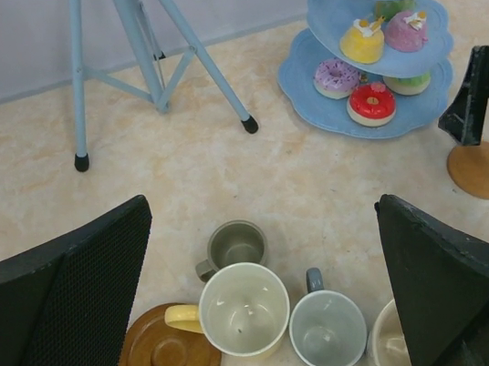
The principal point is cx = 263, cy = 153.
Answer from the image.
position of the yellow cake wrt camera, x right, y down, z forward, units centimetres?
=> (12.0, -14.1, 48.3)
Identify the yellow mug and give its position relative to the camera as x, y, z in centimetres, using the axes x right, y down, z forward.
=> (-2.4, 17.2, 43.9)
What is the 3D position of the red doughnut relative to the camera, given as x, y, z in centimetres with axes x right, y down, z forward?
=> (15.6, -7.3, 56.6)
